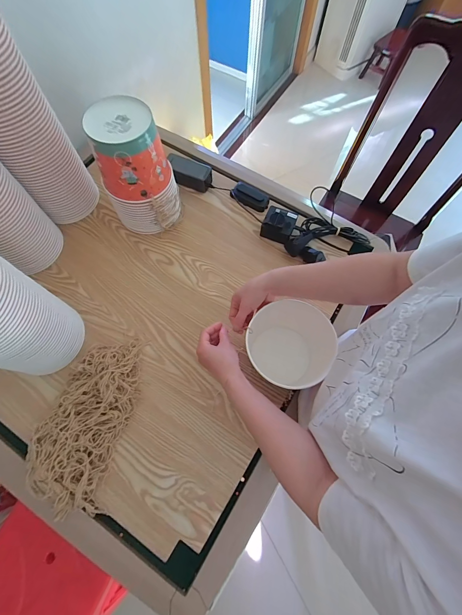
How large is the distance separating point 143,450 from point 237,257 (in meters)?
0.482

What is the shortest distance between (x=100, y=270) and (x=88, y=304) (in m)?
0.092

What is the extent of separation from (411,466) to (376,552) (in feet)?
0.275

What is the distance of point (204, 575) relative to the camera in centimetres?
52.5

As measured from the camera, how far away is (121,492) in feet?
1.735

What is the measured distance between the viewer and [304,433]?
0.418 meters

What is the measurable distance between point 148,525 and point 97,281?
0.523 meters

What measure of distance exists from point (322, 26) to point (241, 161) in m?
1.067

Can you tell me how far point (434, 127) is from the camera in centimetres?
93.5

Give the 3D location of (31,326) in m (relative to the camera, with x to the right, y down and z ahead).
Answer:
(-0.335, 0.032, 0.473)

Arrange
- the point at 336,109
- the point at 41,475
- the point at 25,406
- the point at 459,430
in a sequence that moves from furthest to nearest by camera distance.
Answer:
the point at 336,109, the point at 25,406, the point at 41,475, the point at 459,430

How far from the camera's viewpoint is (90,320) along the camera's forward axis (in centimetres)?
65.1

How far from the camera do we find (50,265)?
701 mm

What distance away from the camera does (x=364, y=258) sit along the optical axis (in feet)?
1.461

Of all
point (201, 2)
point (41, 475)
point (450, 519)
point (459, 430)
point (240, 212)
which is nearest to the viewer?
point (450, 519)

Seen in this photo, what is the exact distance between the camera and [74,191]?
0.692 meters

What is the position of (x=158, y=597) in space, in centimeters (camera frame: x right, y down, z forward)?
(-12.6, 50.2, 48.8)

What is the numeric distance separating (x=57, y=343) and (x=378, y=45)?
2690mm

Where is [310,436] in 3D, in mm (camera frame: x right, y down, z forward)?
(116, 188, 412)

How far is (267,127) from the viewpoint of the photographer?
1.913m

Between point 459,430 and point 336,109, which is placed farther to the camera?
point 336,109

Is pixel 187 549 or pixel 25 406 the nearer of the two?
pixel 187 549

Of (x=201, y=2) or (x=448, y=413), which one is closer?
(x=448, y=413)
